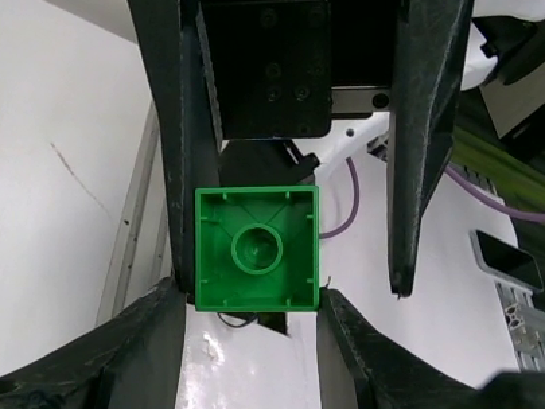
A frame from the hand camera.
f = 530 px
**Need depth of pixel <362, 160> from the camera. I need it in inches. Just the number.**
31.4

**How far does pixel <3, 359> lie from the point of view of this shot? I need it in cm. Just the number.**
38.8

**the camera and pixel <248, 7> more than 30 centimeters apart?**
No.

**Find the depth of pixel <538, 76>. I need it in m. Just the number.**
3.282

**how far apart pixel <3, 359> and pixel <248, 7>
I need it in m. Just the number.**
0.349

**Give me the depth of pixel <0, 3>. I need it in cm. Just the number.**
60.3

